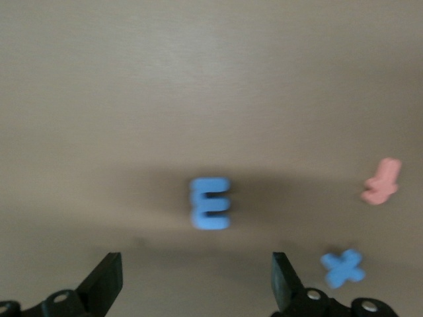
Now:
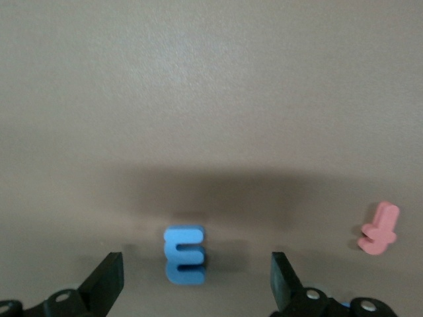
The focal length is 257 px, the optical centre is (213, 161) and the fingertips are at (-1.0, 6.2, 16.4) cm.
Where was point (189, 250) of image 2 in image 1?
[215, 198]
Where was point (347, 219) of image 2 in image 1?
[352, 177]
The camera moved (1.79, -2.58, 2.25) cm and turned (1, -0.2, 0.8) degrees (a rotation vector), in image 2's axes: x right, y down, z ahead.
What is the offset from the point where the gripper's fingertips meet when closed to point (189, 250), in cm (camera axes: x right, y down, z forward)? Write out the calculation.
In image 1: (215, 198)
Lens distortion: small
Without the rotation = (215, 198) rotated by (-1, 0.2, -0.8) degrees = (216, 203)
Parallax in y = 203 - 250 = -47 px
Pixels from centre = 203 - 161 = 42 px
Depth = (focal length * move down - pixels from centre * move ahead) / parallax = (257 * (-2.58) - 42 * 2.25) / (-47) = (-663.06 - 94.5) / (-47) = -757.56 / (-47) = 16.1 cm
Right of the camera = (x - centre x) * depth / focal length = (189 - 213) * 16.1 / 257 = -1.5 cm
Down from the camera = (y - centre y) * depth / focal length = (250 - 161) * 16.1 / 257 = 5.6 cm
Offset = (right, down, depth) - fingertips = (-1.5, 5.6, 16.1) - (-1.0, 6.2, 16.4) = (-0.5, -0.6, -0.3) cm
Between the fingers? yes
